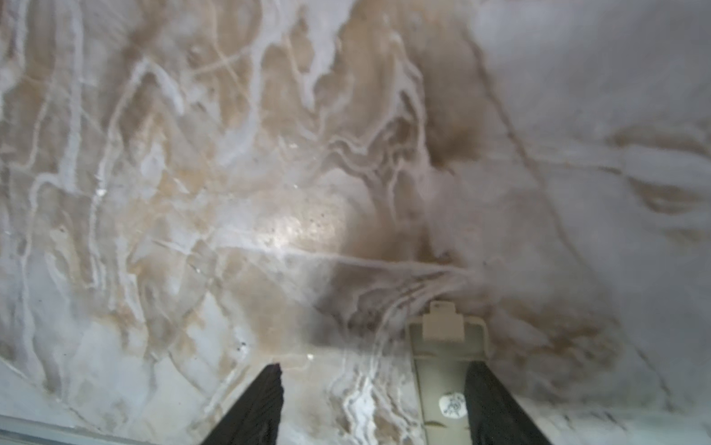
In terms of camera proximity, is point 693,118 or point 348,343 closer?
point 693,118

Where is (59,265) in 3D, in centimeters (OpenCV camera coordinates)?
(-12.1, 1.6, 13.5)

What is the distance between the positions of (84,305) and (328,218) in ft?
0.408

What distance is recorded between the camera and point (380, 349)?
10.4cm

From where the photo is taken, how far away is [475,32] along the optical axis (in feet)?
0.204

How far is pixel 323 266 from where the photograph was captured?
0.319 ft

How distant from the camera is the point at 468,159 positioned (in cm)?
7.3

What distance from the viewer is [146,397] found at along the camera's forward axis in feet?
0.511

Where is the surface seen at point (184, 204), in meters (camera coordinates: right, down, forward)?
(-0.056, -0.006, 0.104)

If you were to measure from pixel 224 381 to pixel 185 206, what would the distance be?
73 millimetres

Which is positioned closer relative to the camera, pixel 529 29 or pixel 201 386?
pixel 529 29

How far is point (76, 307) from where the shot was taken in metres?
0.143

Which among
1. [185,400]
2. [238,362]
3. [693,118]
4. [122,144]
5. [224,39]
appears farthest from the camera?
[185,400]

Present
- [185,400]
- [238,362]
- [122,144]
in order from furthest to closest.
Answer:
[185,400], [238,362], [122,144]

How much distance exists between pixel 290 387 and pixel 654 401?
0.118 meters

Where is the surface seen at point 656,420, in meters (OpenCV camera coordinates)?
(0.087, 0.053, 0.085)

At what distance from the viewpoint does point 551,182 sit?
0.069 meters

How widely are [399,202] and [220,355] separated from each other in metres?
0.097

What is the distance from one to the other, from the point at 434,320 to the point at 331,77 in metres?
0.070

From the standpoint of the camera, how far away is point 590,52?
0.058 m

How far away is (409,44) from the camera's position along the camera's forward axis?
67mm

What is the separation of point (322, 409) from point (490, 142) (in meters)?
0.111

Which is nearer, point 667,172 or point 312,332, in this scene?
point 667,172
